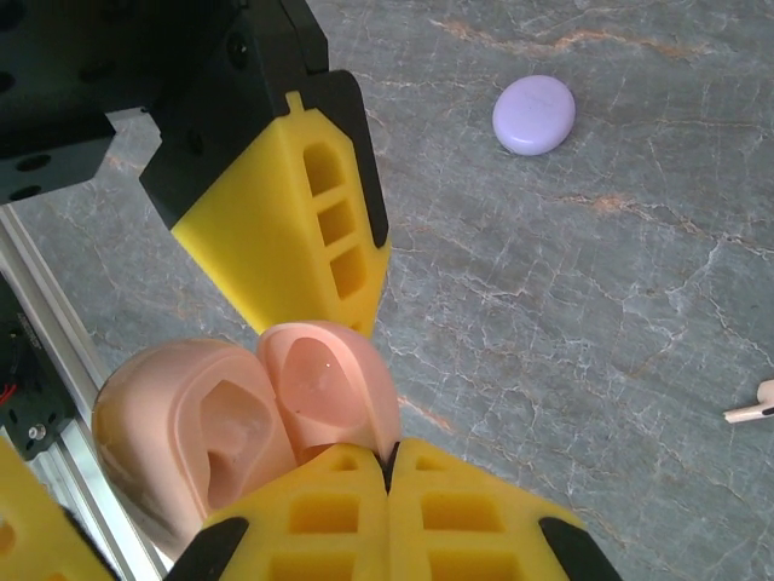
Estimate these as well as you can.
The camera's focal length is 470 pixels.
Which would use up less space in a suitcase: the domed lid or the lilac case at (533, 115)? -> the domed lid
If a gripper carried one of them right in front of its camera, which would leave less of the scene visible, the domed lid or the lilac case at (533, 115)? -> the lilac case
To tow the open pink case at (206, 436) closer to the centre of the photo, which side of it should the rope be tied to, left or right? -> right
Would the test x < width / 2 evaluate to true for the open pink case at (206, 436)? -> yes
